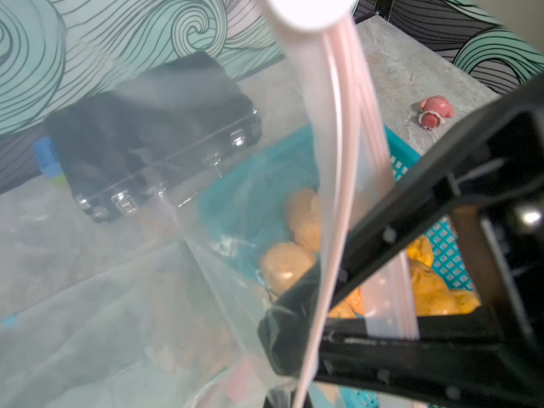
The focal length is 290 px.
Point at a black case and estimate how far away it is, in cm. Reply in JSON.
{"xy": [154, 141], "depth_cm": 45.3}
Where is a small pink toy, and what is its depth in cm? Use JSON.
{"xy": [434, 111], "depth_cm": 52.1}
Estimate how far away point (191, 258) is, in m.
0.423
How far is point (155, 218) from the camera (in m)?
0.454
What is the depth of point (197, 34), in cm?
53.2
